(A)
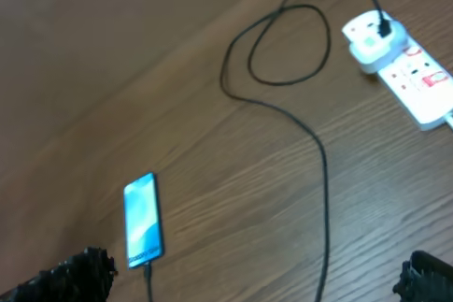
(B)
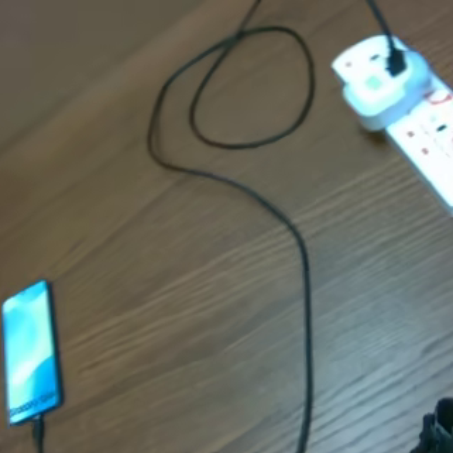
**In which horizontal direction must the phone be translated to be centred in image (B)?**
right

